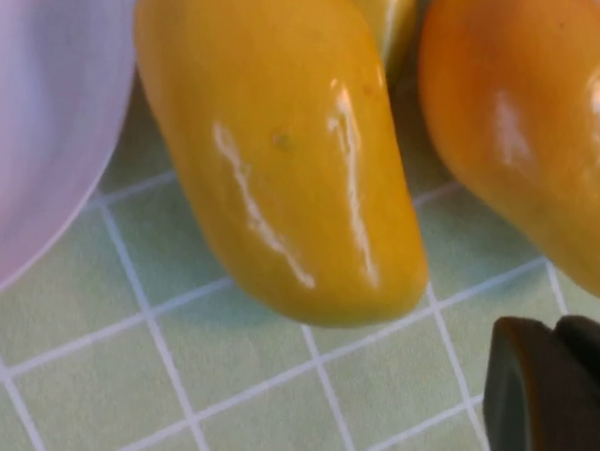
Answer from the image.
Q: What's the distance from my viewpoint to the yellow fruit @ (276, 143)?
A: The yellow fruit @ (276, 143) is at a depth of 16.6 centimeters.
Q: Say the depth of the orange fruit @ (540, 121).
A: The orange fruit @ (540, 121) appears at a camera distance of 19.1 centimeters.
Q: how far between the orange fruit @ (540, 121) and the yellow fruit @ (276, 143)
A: distance from the orange fruit @ (540, 121) to the yellow fruit @ (276, 143) is roughly 7.9 centimeters
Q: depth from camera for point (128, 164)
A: Seen from the camera, point (128, 164) lies at a depth of 21.7 centimeters.
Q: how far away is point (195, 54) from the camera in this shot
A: The distance from the camera to point (195, 54) is 16.7 centimeters.
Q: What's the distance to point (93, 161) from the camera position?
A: The distance between the lens and point (93, 161) is 19.9 centimeters.
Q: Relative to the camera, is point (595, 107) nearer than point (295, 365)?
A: yes
